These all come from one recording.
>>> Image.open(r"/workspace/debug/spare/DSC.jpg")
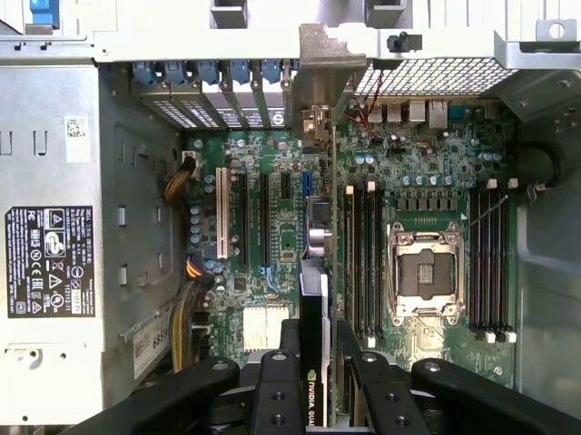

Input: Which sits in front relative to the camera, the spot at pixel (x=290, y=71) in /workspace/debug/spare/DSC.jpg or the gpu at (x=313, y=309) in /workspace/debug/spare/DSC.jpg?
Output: the gpu at (x=313, y=309) in /workspace/debug/spare/DSC.jpg
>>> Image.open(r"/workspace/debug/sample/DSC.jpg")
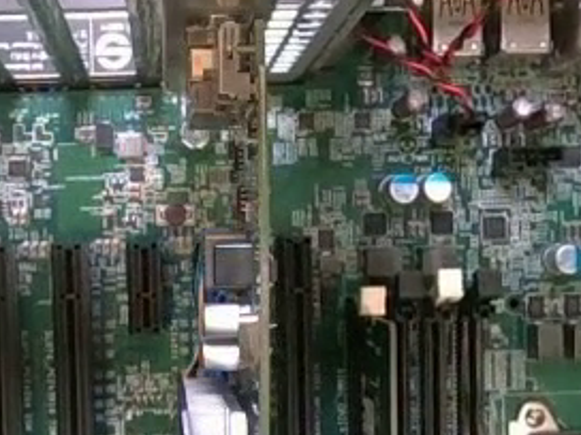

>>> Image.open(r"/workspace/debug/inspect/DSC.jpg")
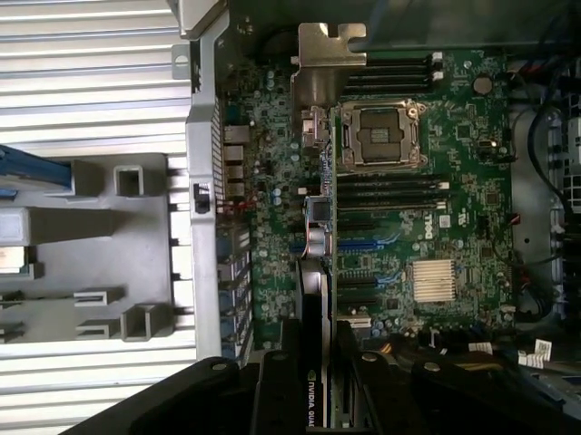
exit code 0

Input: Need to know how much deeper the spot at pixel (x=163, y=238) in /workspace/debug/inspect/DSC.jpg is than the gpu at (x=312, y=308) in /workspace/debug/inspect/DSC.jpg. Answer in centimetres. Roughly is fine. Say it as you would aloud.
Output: twenty-five centimetres
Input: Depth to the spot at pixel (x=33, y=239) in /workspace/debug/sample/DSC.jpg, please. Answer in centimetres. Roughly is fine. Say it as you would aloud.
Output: twenty-three centimetres
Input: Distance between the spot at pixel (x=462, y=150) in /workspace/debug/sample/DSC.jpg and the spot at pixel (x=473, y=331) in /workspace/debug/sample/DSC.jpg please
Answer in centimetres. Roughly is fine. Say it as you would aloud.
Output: five centimetres
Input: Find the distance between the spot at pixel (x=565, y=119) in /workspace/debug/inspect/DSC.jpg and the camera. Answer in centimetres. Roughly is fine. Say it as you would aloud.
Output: thirty-eight centimetres
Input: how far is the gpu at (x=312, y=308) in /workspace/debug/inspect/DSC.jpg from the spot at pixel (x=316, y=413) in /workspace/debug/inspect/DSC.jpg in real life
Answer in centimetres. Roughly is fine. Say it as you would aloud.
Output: four centimetres
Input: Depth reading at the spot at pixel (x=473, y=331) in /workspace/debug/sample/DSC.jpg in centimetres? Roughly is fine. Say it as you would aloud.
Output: twenty-four centimetres
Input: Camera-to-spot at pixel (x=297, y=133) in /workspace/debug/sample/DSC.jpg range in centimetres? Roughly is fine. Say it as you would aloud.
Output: twenty-four centimetres
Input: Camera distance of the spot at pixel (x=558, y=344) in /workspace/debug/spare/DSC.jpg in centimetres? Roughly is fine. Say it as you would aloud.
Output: thirty centimetres
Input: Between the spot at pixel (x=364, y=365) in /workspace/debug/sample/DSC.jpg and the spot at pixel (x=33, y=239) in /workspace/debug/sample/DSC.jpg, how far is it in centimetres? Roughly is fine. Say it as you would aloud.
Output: ten centimetres
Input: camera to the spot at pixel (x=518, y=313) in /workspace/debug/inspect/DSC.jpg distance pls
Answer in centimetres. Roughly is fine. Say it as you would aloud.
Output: thirty-nine centimetres
